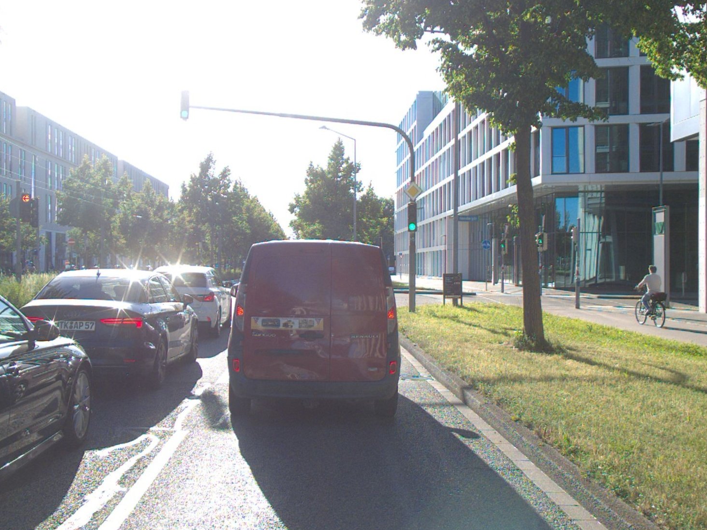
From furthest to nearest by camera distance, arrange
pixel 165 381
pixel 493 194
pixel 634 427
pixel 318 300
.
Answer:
pixel 493 194, pixel 165 381, pixel 318 300, pixel 634 427

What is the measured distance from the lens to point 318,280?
758 centimetres

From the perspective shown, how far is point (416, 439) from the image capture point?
7127 millimetres

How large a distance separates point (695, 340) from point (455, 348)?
7.83m

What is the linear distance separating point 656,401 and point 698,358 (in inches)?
223

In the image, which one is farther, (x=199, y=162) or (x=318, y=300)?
(x=199, y=162)

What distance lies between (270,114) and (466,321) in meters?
8.62

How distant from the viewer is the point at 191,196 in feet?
220

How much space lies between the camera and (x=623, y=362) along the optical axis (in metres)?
12.0

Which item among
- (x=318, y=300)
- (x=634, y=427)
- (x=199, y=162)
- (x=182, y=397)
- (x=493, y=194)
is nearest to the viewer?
(x=634, y=427)

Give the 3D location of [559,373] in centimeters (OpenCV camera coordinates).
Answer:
(274, 137, 1050)

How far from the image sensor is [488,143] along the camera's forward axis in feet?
215

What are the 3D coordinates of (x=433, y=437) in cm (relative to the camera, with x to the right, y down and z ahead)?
(73, 151, 720)

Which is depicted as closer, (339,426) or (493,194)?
(339,426)

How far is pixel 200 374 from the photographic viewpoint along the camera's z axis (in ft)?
35.9

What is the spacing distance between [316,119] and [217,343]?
1015 cm

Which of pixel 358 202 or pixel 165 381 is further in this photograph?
pixel 358 202

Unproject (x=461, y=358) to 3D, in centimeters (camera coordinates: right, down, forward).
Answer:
(162, 134, 1180)

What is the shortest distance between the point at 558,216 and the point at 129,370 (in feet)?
160

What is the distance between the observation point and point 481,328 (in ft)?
58.0

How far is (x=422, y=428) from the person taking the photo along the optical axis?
759cm

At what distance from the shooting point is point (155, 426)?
731 centimetres

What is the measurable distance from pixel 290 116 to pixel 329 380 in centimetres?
1681
